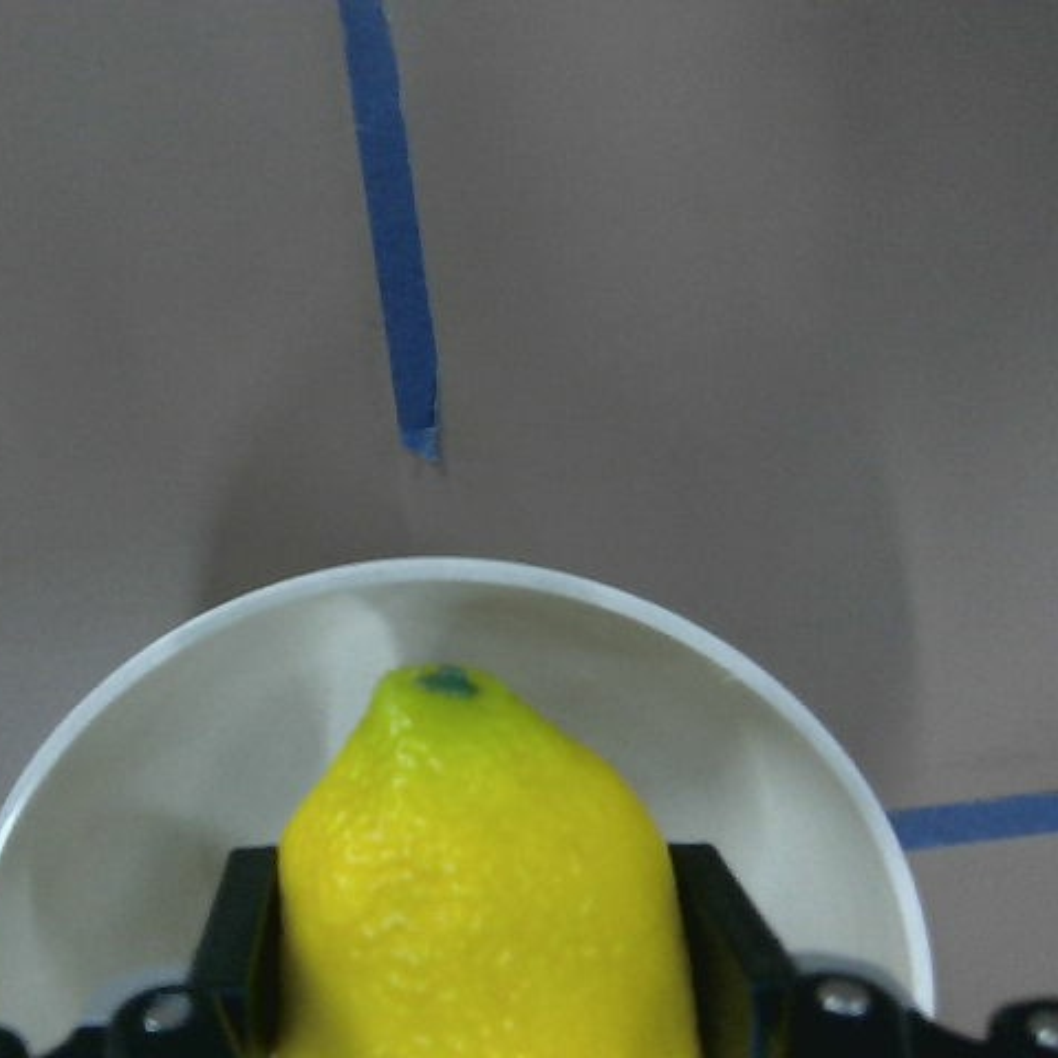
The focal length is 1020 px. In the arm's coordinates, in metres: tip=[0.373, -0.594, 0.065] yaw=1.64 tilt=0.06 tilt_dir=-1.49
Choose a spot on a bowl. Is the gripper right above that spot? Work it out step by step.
Bowl: pixel (186, 761)
Where the gripper would land: (472, 905)
Gap right in the image: about -0.053 m
Gap up in the image: about 0.013 m
Image right, in the arm's axes = (cos(yaw), sin(yaw)) = (cos(1.64), sin(1.64)) = (-0.069, 0.998)
Image up, in the arm's axes = (-sin(yaw), cos(yaw)) = (-0.998, -0.069)
Move = gap right * image right + gap up * image up = -0.053 * (-0.069, 0.998) + 0.013 * (-0.998, -0.069) = (-0.009, -0.054) m
Target = tip + move = (0.373, -0.594) + (-0.009, -0.054) = (0.364, -0.648) m
Length of the move = sqrt((-0.009)^2 + (-0.054)^2) = 0.055 m
Lined up (within 0.02 m)? 0.055 >= 0.02, so no
